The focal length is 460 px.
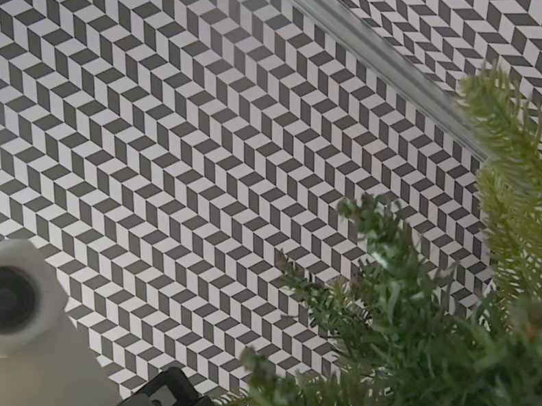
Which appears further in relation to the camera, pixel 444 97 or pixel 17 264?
pixel 444 97

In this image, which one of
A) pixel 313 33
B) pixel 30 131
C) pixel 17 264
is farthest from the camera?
pixel 313 33

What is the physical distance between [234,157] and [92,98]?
21.5cm

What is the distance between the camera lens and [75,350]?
0.176 m

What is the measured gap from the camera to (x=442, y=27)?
64.0 centimetres

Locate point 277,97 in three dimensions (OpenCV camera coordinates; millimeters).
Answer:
(9, -140, 718)

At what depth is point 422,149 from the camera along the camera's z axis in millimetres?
762

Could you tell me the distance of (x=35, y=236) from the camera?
0.649 metres

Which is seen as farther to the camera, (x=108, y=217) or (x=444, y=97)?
(x=444, y=97)

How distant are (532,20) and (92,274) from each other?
62.1cm

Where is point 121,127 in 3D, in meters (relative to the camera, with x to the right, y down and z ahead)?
(-0.215, -0.096, 0.674)

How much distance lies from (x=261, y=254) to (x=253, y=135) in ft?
0.550

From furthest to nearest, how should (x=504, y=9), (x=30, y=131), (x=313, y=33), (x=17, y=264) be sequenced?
(x=313, y=33) → (x=30, y=131) → (x=504, y=9) → (x=17, y=264)

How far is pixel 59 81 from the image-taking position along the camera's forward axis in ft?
2.158

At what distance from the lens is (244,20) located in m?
0.707

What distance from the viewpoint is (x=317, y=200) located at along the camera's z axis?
730 mm

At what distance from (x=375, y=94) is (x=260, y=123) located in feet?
0.598

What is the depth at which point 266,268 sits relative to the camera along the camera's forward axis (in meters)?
0.715

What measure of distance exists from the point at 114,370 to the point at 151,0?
50.4 centimetres

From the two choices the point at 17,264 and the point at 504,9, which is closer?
the point at 17,264

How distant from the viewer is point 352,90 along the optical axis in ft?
2.431

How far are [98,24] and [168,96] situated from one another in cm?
12.8

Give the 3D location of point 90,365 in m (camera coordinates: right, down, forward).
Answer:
(-0.075, 0.063, 0.179)
